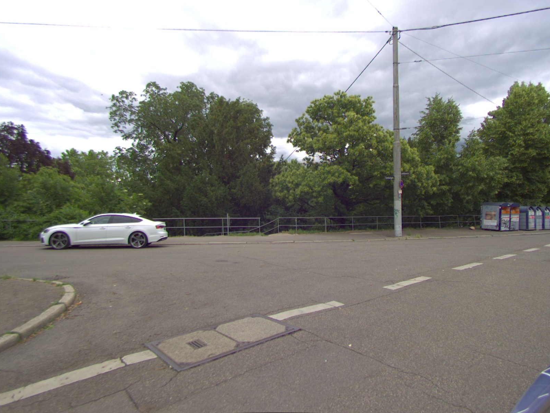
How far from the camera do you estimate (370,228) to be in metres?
22.0

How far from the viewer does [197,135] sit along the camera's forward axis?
2471 centimetres

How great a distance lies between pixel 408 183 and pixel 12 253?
71.5ft

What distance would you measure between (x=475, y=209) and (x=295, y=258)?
88.4 feet

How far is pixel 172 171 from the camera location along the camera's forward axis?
78.7 feet

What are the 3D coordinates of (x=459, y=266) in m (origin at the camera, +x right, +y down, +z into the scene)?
(4.60, 1.45, 8.51)

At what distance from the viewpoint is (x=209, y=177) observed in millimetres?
21856

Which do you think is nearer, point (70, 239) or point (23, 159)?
point (70, 239)

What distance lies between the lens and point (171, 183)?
22.0 metres

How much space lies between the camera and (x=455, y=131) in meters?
25.8

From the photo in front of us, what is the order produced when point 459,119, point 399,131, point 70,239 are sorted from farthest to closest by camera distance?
point 459,119, point 399,131, point 70,239

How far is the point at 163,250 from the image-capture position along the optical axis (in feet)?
41.0

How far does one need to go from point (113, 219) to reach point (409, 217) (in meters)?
26.8

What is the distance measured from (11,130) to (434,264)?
3769 cm

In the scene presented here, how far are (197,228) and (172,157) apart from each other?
16.8 ft

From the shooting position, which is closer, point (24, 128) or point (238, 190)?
point (238, 190)

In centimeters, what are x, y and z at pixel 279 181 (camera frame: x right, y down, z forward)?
(31, -162, 2273)

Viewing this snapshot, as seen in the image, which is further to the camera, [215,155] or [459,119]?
[459,119]

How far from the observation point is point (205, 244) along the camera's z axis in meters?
15.4

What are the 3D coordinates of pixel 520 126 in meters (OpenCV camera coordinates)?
(20.37, -6.42, 28.09)

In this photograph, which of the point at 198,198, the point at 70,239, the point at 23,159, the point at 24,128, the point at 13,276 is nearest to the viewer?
the point at 13,276

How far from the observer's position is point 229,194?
78.4 ft

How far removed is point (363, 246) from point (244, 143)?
13.5m
